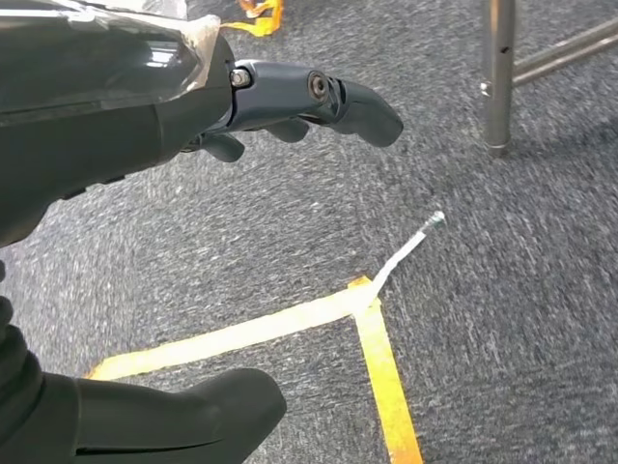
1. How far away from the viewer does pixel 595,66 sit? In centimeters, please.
62.3 centimeters
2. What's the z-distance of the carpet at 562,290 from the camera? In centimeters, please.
52.4 centimeters
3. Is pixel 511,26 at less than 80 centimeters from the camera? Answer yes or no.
yes
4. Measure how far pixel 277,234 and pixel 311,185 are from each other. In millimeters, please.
104 millimeters
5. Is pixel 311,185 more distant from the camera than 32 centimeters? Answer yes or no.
yes
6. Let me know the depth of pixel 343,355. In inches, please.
23.1 inches
